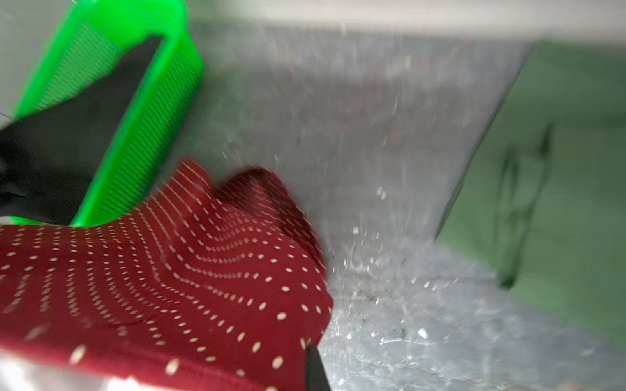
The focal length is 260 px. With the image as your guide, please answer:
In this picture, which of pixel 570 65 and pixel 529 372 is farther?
pixel 570 65

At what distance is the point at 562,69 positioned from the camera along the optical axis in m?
0.315

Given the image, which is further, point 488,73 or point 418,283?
point 488,73

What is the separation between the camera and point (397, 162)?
1.098 feet

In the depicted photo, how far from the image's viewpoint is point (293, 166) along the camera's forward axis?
36.9 cm

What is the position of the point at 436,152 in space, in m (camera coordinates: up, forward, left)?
(0.048, 0.326, -0.147)

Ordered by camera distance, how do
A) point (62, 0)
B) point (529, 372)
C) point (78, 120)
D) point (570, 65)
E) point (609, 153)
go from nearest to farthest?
point (529, 372) < point (609, 153) < point (570, 65) < point (78, 120) < point (62, 0)

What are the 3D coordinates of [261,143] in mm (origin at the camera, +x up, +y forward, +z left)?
(71, 392, 79)

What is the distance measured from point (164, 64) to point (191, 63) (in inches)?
2.33

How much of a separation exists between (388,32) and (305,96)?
0.142 metres

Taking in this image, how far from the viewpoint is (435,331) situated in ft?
0.914

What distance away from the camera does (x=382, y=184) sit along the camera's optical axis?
0.332m

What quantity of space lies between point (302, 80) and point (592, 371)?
43.8 centimetres

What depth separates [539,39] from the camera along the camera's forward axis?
0.332 meters

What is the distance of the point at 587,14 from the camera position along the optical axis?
12.36 inches

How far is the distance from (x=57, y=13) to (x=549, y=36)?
2.849 feet

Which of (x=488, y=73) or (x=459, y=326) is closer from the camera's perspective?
(x=459, y=326)

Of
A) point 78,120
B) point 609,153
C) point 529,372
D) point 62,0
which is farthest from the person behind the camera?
point 62,0

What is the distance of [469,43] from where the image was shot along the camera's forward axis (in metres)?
0.352

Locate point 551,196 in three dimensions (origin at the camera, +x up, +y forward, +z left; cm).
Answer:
(-0.2, 27.8, -24.1)

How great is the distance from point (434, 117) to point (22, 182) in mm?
611

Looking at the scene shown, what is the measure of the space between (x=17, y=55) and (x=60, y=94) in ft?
0.568

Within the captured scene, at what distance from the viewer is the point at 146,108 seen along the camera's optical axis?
0.342 metres
